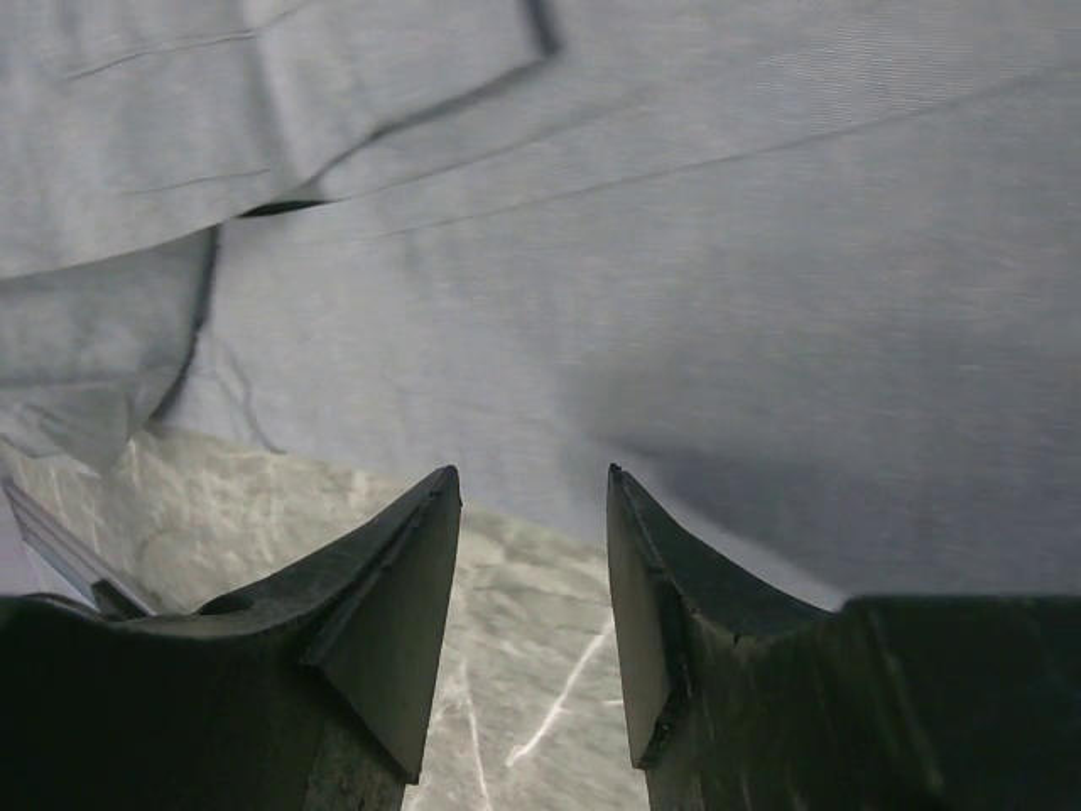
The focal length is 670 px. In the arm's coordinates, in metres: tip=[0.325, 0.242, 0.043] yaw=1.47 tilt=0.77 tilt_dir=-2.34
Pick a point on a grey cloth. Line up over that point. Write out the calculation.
Grey cloth: at (752, 254)
Where the gripper would land: (601, 436)
Error right in the picture ≈ 0.033 m
Error up in the picture ≈ 0.051 m
Picture right, in the arm's axes = (cos(yaw), sin(yaw)) = (cos(1.47), sin(1.47)) = (0.101, 0.995)
Picture up, in the arm's axes = (-sin(yaw), cos(yaw)) = (-0.995, 0.101)
Move = error right × picture right + error up × picture up = 0.033 × (0.101, 0.995) + 0.051 × (-0.995, 0.101) = (-0.047, 0.038) m
Goal = tip + move = (0.325, 0.242) + (-0.047, 0.038) = (0.278, 0.280) m
Length of the move = √((-0.047)² + 0.038²) = 0.060 m
Already lined up (within 0.02 m)? 0.060 ≥ 0.02, so no
